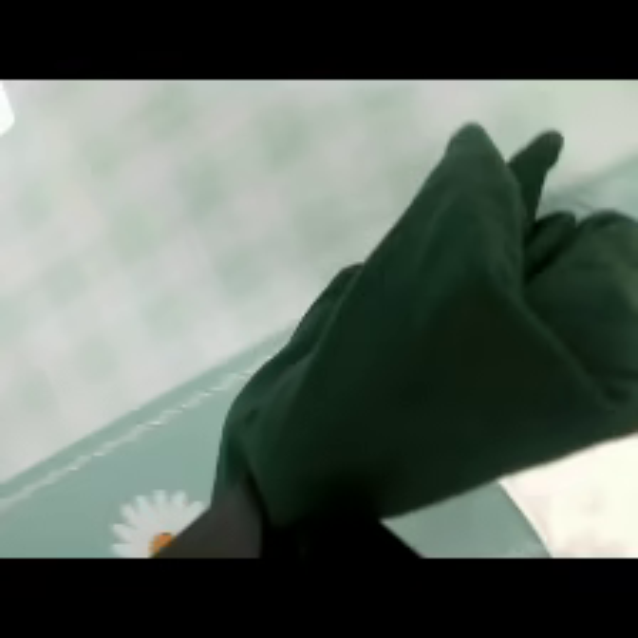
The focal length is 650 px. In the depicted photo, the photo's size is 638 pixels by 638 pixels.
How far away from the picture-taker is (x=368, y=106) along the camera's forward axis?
51.2 cm

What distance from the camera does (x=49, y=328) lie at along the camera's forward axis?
0.633 m

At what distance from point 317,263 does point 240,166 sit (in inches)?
4.17

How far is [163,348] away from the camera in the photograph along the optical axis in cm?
59.8

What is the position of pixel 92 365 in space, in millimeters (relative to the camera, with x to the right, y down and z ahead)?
(-176, 11, 623)

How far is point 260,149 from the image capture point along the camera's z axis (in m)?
0.545

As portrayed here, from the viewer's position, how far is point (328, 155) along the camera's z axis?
20.73 inches

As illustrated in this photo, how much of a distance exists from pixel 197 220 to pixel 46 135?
17.6 centimetres

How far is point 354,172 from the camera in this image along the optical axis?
52.1 centimetres

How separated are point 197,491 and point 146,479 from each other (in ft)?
0.176

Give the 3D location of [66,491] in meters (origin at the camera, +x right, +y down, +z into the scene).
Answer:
(-0.208, 0.136, 0.648)

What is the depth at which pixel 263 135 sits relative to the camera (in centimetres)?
54.3

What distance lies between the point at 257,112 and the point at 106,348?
0.255 metres

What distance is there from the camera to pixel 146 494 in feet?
2.028

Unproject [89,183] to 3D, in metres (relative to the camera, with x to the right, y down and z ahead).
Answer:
(-0.173, -0.158, 0.603)

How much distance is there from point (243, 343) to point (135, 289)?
4.61 inches

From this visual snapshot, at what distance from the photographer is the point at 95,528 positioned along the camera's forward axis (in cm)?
64.0

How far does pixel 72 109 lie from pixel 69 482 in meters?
0.356
